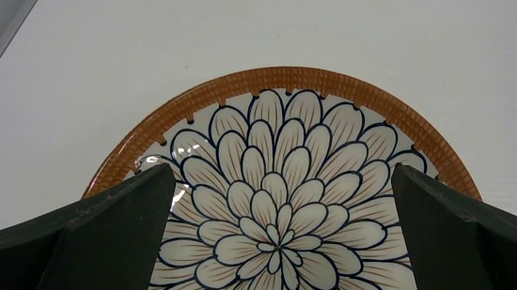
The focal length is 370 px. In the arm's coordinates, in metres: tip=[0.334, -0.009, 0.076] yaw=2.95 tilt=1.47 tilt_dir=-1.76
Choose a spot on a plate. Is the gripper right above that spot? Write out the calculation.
Plate: pixel (284, 260)
Where the gripper would land: (290, 229)
Offset right in the image ~ -0.003 m
Offset up in the image ~ -0.017 m
Image right, in the arm's axes = (cos(yaw), sin(yaw)) = (cos(2.95), sin(2.95)) = (-0.982, 0.190)
Image up, in the arm's axes = (-sin(yaw), cos(yaw)) = (-0.190, -0.982)
Move = offset right * image right + offset up * image up = -0.003 * (-0.982, 0.190) + (-0.017) * (-0.190, -0.982) = (0.006, 0.016) m
Target = tip + move = (0.334, -0.009) + (0.006, 0.016) = (0.340, 0.007) m
Length of the move = sqrt(0.006**2 + 0.016**2) = 0.017 m
Lined up (within 0.02 m)? 0.017 < 0.02, so yes
